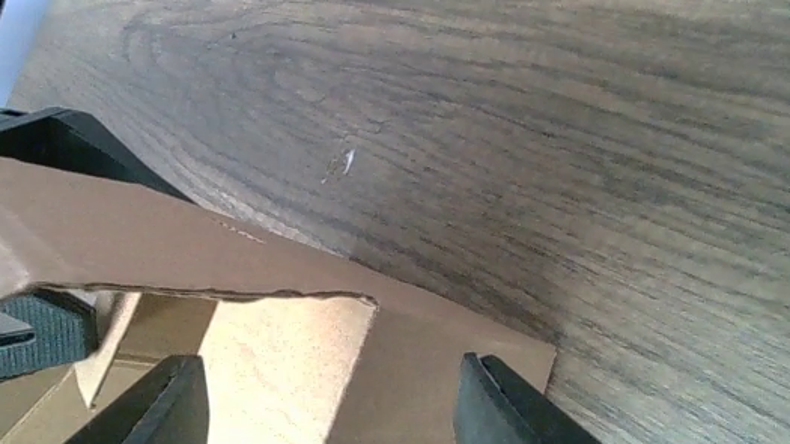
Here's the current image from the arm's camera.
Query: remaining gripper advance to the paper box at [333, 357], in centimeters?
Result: 2.5 centimetres
